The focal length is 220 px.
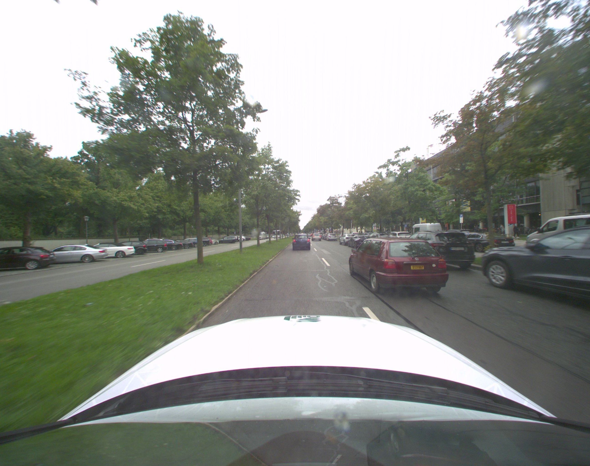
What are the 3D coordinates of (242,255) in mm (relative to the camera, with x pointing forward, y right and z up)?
(13838, -3559, -1472)

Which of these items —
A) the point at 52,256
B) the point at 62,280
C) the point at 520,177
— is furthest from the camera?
the point at 52,256

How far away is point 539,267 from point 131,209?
1220 inches

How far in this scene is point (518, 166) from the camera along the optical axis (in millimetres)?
9877

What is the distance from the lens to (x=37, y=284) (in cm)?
823

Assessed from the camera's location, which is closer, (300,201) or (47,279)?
(47,279)

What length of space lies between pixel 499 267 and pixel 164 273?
10.6 metres

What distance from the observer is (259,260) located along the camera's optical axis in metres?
10.5

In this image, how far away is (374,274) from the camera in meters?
5.50

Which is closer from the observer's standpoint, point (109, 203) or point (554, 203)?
point (109, 203)

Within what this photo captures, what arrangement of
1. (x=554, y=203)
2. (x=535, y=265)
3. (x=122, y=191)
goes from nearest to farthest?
(x=535, y=265) < (x=122, y=191) < (x=554, y=203)

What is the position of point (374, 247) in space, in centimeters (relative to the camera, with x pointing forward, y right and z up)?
(589, 201, -42)

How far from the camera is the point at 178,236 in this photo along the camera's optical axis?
2295 inches

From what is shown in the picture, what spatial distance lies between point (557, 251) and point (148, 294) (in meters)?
9.03

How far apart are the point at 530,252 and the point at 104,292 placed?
33.6 feet

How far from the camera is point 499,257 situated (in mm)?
5999

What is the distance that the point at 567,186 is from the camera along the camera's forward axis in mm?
26196

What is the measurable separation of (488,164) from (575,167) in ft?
9.57

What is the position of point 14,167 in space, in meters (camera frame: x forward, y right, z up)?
(16.40, -21.12, 4.72)

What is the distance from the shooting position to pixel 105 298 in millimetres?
4799

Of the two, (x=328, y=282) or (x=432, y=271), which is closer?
(x=432, y=271)

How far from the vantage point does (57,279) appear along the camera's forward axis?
927 cm

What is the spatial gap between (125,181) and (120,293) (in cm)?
2708
